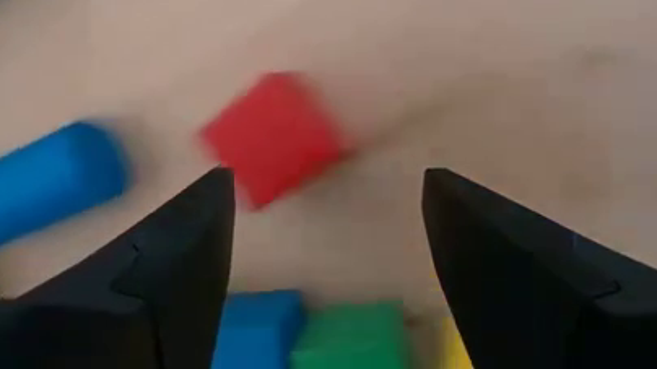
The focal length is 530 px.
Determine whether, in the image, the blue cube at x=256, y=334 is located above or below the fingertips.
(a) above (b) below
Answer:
(b)
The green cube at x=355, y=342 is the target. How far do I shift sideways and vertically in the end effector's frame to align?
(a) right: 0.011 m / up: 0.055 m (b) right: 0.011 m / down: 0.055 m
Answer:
(b)
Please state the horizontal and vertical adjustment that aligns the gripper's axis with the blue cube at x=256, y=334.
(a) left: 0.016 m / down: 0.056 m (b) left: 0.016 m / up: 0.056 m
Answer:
(a)
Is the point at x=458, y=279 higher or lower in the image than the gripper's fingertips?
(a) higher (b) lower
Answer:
(b)
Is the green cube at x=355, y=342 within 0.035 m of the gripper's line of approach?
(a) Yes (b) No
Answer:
(b)
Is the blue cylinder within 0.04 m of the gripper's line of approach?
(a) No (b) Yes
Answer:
(a)
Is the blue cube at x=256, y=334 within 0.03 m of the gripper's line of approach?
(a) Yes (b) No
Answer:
(b)
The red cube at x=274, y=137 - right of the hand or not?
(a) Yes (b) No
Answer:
(b)
